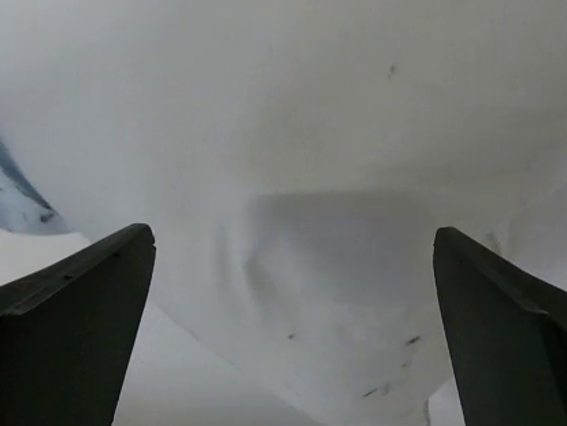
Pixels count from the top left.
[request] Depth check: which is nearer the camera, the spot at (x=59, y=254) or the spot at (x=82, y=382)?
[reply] spot at (x=82, y=382)
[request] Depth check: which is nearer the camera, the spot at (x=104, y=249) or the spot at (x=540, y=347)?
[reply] spot at (x=540, y=347)
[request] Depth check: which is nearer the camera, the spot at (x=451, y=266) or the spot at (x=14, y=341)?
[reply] spot at (x=14, y=341)
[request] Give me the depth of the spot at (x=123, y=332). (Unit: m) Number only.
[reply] 0.132
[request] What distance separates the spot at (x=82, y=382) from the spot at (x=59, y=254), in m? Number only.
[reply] 0.455
